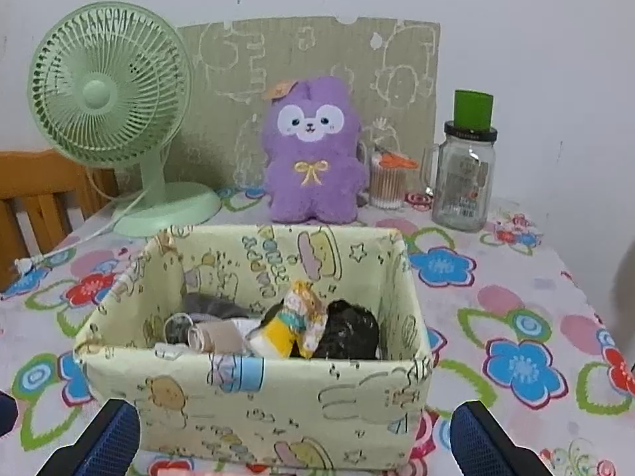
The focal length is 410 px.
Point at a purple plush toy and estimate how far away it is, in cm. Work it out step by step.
Position in the image: (310, 135)
Edges: (266, 153), (356, 148)
Span in the image = √((356 - 266)² + (153 - 148)²) = 90 px
True span ≈ 12.2 cm
Distance from the camera = focal length · true span / span in the image = 410 · 12.2 / 90 = 55.6 cm
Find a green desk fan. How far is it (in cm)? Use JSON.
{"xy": [110, 72], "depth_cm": 37.8}
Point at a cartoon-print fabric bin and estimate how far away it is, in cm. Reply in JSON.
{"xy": [225, 407], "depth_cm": 20.6}
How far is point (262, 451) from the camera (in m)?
0.23
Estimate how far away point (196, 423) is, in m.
0.22
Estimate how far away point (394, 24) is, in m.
0.49
